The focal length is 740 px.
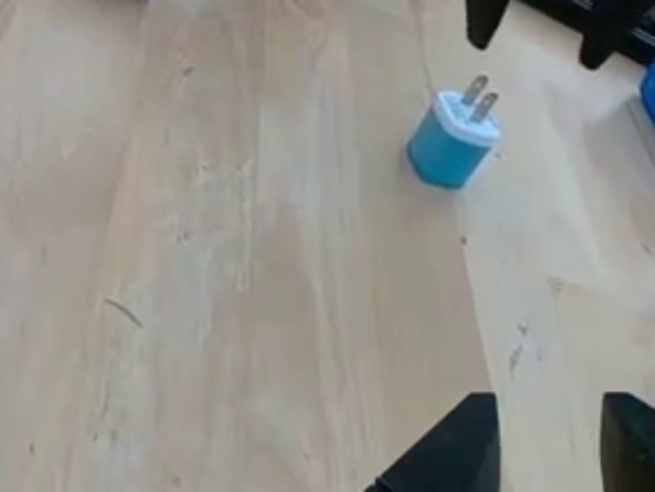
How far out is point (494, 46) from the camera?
1.610ft

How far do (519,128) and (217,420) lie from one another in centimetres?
28.0

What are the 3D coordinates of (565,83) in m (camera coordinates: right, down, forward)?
(0.167, -0.115, 0.505)

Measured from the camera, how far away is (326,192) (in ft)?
1.03

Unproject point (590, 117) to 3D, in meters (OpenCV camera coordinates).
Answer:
(0.179, -0.089, 0.486)

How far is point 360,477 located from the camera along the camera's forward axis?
226 millimetres

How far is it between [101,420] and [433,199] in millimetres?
185

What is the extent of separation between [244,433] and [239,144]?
0.427 feet

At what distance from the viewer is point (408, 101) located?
0.39 metres

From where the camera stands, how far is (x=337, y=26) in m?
0.41

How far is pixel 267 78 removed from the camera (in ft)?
1.15

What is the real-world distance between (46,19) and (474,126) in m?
0.18

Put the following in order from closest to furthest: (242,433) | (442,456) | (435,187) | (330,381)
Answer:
(442,456) < (242,433) < (330,381) < (435,187)

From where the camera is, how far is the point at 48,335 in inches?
8.64

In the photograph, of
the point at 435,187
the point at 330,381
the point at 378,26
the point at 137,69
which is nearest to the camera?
the point at 330,381

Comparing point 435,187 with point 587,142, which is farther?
point 587,142

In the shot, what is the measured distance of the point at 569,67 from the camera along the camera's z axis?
0.53m

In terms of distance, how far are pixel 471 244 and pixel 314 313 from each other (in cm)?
9.9

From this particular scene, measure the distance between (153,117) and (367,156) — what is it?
0.307 ft

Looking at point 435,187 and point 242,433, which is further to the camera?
point 435,187

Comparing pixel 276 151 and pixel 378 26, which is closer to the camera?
pixel 276 151

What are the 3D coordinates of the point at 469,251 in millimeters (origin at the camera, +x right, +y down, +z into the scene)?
(64, 2, 326)

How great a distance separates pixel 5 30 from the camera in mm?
298
